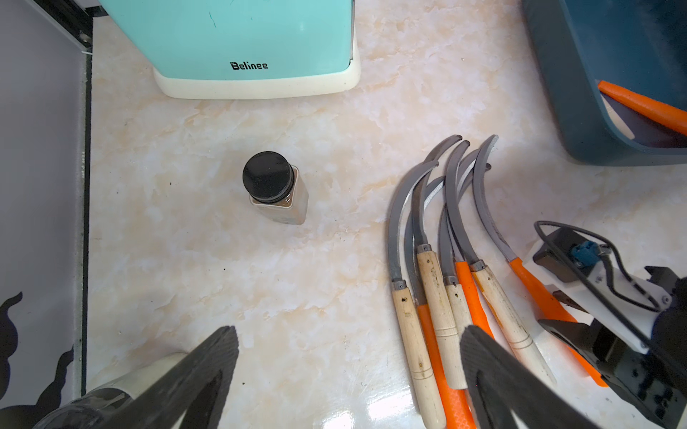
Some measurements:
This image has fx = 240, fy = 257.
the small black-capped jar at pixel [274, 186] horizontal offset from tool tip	61 mm left
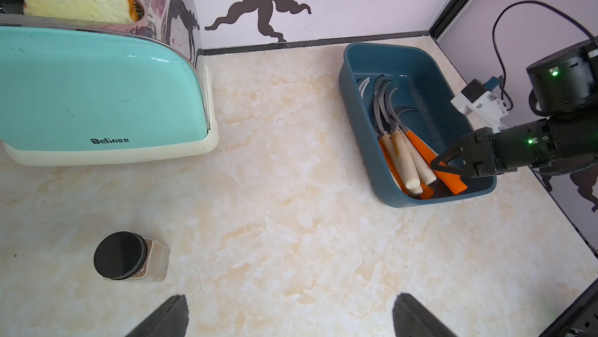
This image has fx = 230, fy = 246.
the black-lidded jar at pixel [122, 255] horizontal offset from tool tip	161 mm left
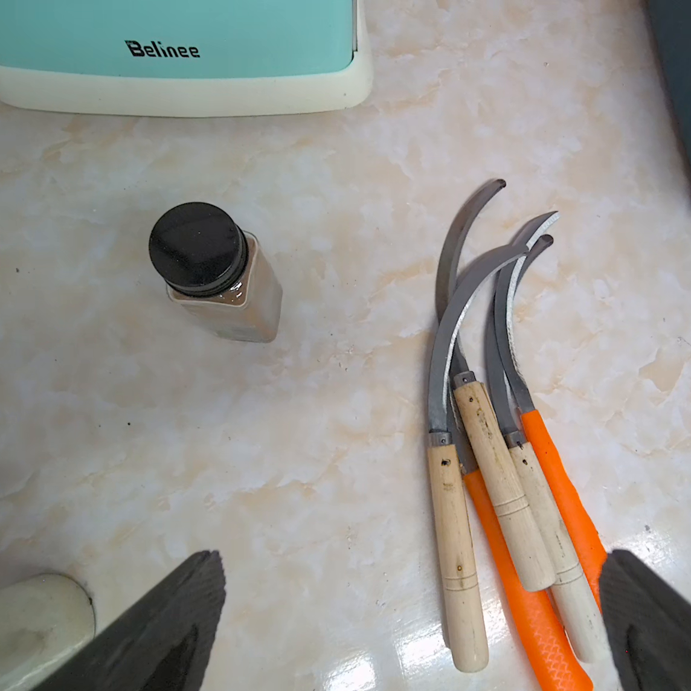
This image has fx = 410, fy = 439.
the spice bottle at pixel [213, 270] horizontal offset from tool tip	92 mm left
